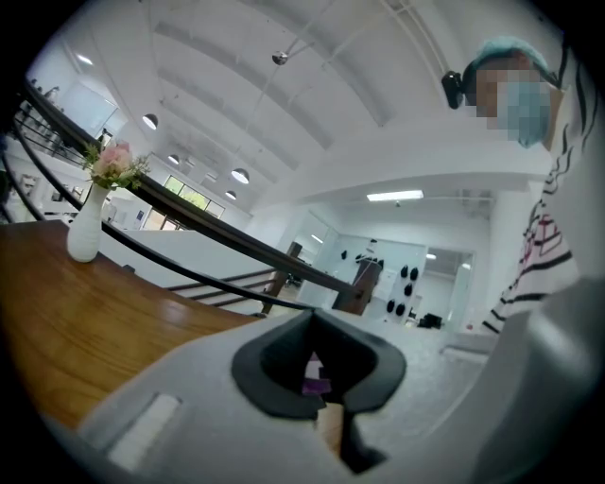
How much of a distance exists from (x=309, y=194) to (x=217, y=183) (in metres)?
4.870

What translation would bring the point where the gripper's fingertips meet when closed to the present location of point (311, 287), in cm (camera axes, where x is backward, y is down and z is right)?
(-377.7, 123.2, 15.0)

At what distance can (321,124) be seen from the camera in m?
2.760

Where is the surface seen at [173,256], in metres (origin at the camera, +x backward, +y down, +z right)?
(-1.383, 0.179, -1.629)

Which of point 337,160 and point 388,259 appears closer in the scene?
point 337,160

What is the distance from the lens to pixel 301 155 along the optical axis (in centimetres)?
377.8

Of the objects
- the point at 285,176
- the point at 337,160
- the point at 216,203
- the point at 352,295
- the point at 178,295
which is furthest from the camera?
the point at 216,203

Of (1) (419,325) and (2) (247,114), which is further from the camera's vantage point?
(1) (419,325)

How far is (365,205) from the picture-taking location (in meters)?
4.185

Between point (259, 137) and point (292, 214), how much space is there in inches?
100.12

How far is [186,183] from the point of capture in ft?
15.898

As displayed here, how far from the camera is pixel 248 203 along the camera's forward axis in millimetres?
5930

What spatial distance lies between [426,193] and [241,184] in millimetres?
6231

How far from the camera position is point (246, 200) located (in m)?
5.874

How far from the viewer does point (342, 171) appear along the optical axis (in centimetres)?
219.3

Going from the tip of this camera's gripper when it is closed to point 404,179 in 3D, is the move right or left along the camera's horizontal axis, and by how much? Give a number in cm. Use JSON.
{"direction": "right", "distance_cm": 105.5}

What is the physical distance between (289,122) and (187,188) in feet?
16.926

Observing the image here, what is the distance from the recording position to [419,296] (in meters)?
3.687

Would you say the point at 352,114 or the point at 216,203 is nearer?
the point at 352,114

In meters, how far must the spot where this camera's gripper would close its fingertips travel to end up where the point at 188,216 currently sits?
0.524

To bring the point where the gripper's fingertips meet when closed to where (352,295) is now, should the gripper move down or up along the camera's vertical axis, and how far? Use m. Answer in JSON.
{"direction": "down", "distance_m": 0.392}

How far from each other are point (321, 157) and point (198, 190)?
17.760 feet

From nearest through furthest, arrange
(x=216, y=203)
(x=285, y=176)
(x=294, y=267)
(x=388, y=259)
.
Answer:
(x=294, y=267) → (x=388, y=259) → (x=285, y=176) → (x=216, y=203)

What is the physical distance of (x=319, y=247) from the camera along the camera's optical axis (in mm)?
4448

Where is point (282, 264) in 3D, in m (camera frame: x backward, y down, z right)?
(-0.661, 0.104, -0.111)

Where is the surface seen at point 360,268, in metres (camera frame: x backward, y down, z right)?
(-1.334, 0.263, 0.536)

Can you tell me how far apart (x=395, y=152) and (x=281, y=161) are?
11.291 feet
